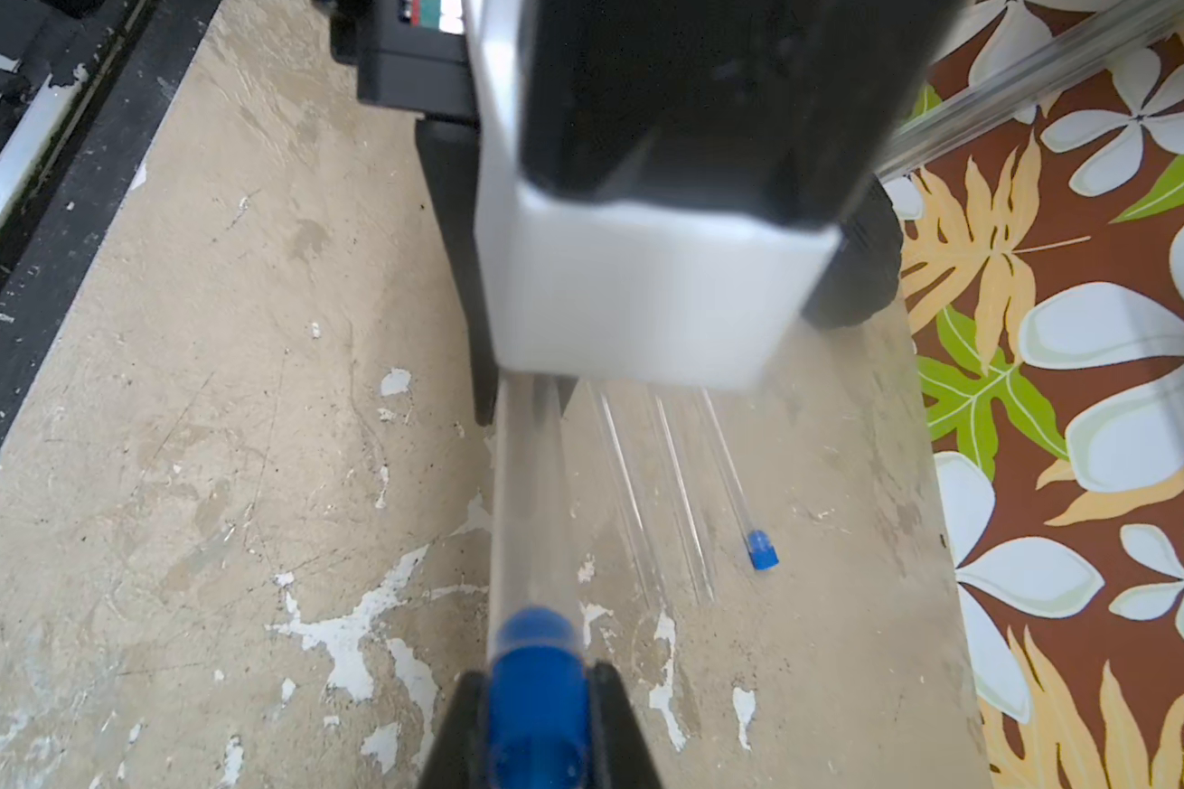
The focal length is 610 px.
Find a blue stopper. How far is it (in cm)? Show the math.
Pixel: (540, 719)
Opposite edges: (489, 704), (587, 704)
Size in the image = 587 - 489 = 98 px
Physical size ~ 1.3 cm
Distance = focal length * physical size / size in the image = 610 * 1.3 / 98 = 8.1 cm
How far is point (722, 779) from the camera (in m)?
0.336
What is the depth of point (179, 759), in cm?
20.2
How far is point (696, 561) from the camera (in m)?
0.372
